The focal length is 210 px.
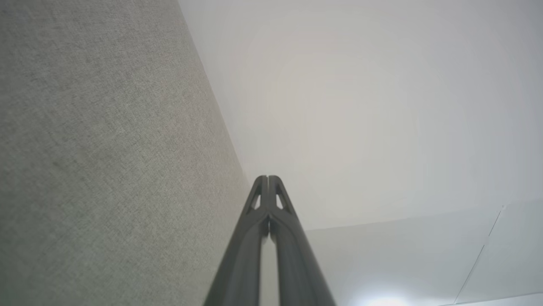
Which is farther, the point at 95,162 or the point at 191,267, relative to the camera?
the point at 191,267

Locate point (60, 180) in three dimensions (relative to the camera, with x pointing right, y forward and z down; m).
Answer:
(-0.130, 0.124, 0.022)

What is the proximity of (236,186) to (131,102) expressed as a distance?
0.811 feet

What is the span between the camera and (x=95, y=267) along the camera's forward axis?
0.136 metres

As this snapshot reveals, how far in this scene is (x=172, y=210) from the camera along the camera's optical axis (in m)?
0.212

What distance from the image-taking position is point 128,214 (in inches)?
6.48

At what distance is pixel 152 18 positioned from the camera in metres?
0.246

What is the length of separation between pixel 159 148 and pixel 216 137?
0.142 m

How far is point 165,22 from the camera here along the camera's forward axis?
0.891 feet

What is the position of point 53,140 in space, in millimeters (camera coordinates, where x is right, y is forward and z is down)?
(-134, 125, -3)

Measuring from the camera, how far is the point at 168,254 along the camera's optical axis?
0.197 metres

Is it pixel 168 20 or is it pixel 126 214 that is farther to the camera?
pixel 168 20

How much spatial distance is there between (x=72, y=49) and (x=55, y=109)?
49mm

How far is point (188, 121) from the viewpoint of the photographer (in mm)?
272

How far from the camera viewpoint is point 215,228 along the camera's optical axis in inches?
11.18

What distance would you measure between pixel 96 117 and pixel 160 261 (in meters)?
0.134

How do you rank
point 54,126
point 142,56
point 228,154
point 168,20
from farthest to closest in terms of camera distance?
point 228,154 → point 168,20 → point 142,56 → point 54,126

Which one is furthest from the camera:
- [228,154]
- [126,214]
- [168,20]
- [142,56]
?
[228,154]

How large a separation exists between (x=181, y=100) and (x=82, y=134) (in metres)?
0.136

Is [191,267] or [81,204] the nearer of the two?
[81,204]

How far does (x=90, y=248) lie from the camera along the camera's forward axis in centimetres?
13.5

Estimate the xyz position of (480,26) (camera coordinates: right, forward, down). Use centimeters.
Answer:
(40.8, 38.1, -22.9)

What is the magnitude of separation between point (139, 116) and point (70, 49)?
0.069 meters
